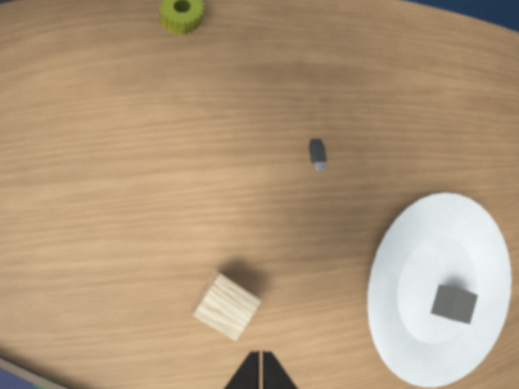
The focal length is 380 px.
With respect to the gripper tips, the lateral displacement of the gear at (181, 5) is 6.5 cm to the left.
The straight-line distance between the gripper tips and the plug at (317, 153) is 19.4 cm.
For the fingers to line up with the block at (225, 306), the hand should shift 2.4 cm to the left.
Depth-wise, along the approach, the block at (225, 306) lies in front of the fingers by 10.0 cm.
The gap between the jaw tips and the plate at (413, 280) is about 21.6 cm.
